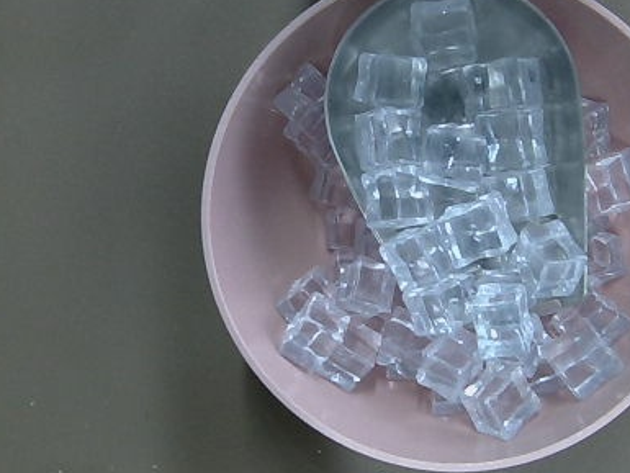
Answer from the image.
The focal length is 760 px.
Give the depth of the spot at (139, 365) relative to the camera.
40.6 cm.

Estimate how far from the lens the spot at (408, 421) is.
32.9 cm.

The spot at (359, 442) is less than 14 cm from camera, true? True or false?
False.

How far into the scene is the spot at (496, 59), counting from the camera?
29.7 cm.

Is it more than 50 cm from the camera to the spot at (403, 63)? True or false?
False.

